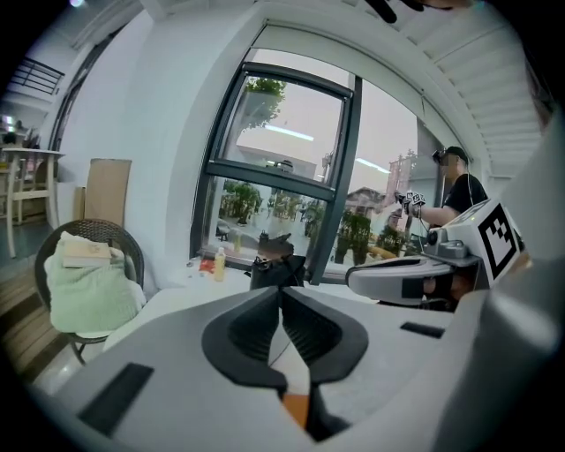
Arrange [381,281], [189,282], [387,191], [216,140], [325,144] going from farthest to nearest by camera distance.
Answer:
[387,191]
[325,144]
[216,140]
[189,282]
[381,281]

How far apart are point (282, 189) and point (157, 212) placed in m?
0.719

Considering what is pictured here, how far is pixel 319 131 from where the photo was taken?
816 mm

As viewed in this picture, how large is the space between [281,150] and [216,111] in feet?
1.647

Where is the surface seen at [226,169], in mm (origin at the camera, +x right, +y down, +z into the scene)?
(-352, -344, 782)

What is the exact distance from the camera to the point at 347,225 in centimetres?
98.2

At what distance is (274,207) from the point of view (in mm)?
957

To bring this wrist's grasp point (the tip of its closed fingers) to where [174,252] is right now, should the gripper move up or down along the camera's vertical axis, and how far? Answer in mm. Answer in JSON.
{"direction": "down", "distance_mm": 118}

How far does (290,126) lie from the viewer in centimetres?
80.2

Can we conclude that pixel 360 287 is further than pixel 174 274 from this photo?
No

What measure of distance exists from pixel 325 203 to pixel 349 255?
1.640 ft

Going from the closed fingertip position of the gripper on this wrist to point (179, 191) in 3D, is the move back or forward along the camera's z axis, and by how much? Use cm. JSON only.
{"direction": "forward", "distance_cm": 47.7}

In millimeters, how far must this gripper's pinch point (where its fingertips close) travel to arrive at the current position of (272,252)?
944

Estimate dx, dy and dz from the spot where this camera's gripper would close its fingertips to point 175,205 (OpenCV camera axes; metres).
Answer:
(-0.555, -0.144, 0.468)

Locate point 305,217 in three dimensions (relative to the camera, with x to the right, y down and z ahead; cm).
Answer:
(17.4, -3.9, 98.0)

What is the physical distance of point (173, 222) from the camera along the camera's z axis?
58.8 cm

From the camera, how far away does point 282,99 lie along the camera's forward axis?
753mm

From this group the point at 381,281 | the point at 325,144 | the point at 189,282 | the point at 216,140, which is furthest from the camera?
the point at 325,144

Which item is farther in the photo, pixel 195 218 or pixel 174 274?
pixel 195 218

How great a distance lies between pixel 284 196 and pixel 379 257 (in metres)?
1.048

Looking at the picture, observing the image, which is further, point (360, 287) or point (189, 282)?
point (189, 282)

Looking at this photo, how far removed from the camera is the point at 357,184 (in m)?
0.911

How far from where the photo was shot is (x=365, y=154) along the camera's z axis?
0.863m

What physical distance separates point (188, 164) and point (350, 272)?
0.825 m

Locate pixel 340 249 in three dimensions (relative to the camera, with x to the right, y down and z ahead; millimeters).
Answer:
(478, 217, 1023)

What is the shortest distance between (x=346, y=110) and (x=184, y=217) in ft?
4.378

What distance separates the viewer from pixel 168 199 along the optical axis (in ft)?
1.691
